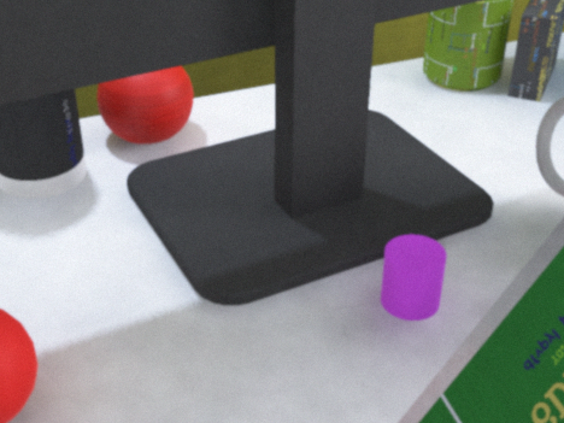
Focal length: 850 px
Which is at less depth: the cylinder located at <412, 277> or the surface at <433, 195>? cylinder located at <412, 277>
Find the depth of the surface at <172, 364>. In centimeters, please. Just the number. 46.7
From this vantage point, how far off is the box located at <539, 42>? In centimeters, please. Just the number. 69.6
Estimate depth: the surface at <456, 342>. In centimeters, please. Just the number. 48.3
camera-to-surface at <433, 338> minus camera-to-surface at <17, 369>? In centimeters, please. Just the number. 8.1
